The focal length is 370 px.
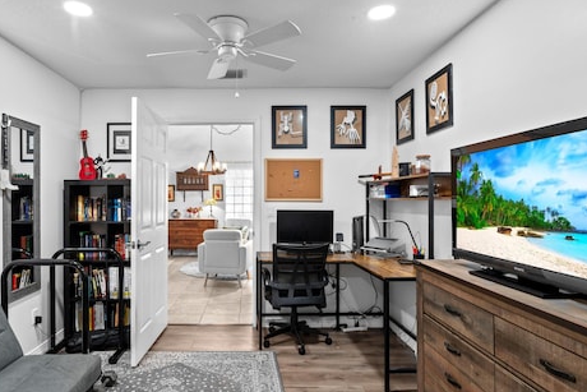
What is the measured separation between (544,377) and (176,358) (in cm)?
250

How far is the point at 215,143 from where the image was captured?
8.54 m

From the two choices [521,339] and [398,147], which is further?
[398,147]

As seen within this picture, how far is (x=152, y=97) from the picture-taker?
12.1 feet

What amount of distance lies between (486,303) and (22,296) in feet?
10.00

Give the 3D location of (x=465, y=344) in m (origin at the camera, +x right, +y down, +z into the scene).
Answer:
(0.78, 0.69, 1.82)

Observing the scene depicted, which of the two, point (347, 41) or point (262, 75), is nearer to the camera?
point (347, 41)

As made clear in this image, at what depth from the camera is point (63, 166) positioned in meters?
3.20

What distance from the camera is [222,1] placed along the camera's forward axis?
2.11 metres

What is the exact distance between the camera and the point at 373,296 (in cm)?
398

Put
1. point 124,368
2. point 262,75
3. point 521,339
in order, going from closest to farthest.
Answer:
point 521,339 → point 124,368 → point 262,75

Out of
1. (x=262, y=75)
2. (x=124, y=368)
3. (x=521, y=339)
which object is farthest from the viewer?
(x=262, y=75)

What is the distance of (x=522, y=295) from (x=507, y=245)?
12.5 inches

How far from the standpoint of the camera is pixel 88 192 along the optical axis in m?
3.29

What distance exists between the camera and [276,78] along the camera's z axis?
3.52 metres

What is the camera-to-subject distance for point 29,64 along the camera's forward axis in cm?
271

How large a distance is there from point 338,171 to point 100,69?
2505 mm

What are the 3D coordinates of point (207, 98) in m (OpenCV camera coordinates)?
(-0.92, -1.02, 3.76)

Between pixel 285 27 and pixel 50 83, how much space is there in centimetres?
234

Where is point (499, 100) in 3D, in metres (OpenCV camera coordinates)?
(1.18, -0.56, 2.31)

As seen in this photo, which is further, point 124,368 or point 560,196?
point 124,368

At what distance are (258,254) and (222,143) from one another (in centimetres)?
550

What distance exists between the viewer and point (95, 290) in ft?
10.2
